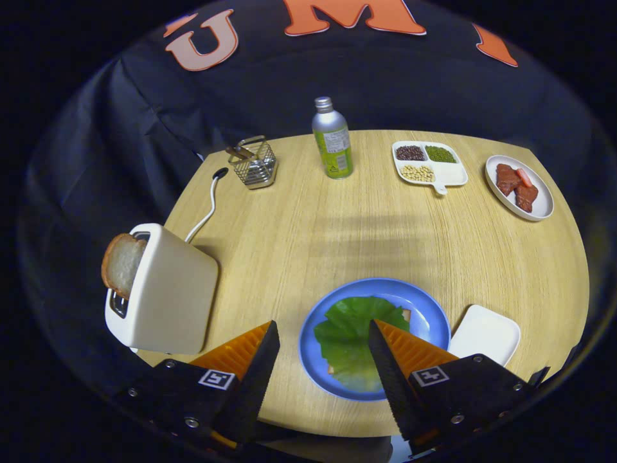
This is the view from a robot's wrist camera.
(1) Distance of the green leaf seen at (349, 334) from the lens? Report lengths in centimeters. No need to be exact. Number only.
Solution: 25
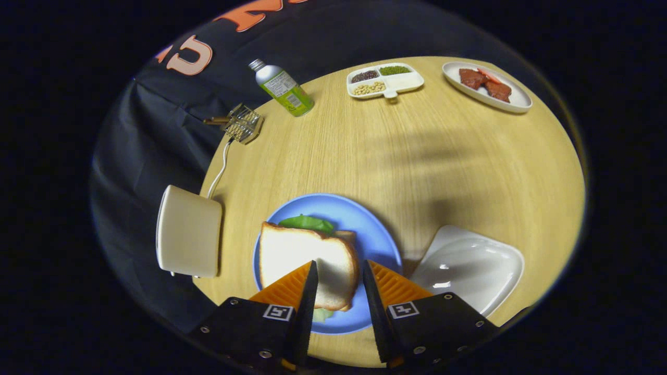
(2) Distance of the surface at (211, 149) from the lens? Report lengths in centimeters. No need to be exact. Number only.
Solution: 82
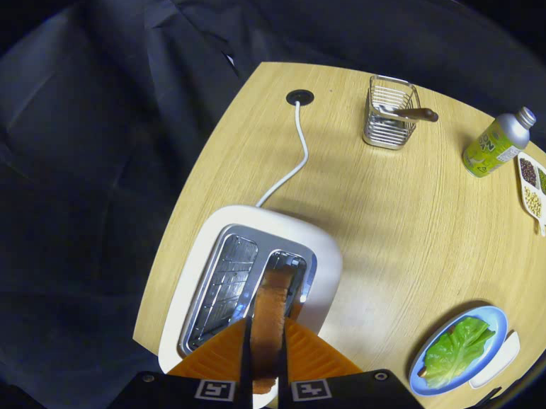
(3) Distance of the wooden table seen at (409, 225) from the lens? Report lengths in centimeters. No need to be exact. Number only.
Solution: 31
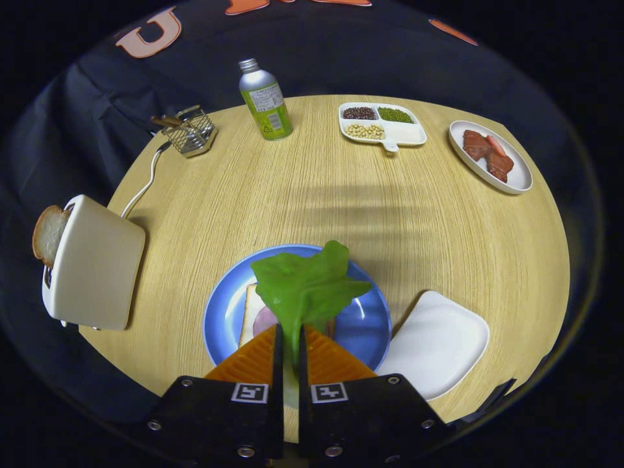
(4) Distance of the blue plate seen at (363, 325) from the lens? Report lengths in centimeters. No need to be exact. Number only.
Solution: 21
